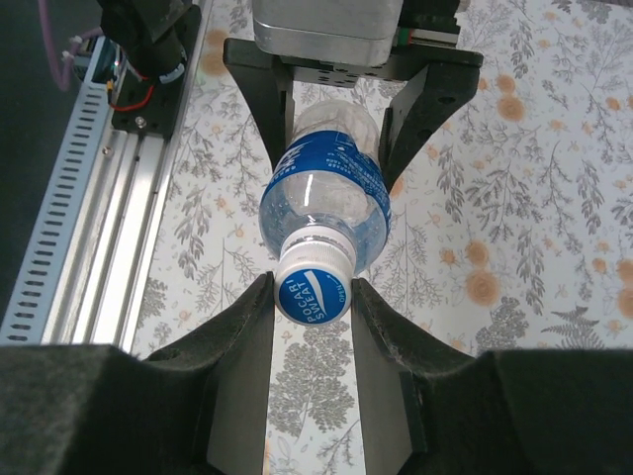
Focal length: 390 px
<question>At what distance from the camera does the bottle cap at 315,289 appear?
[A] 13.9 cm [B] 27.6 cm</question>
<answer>A</answer>
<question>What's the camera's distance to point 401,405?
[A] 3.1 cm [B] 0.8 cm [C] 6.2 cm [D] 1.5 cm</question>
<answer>C</answer>
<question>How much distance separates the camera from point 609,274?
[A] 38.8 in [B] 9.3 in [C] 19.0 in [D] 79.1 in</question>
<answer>C</answer>
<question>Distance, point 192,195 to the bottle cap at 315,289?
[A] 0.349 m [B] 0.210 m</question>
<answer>A</answer>
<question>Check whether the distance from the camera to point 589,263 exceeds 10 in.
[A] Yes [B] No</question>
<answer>A</answer>
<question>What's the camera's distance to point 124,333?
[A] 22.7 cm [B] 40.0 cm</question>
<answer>B</answer>
